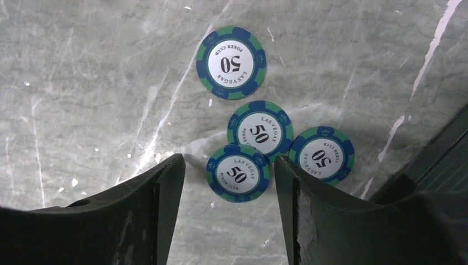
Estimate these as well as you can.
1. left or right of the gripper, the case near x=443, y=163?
right
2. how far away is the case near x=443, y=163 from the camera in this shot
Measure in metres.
0.118
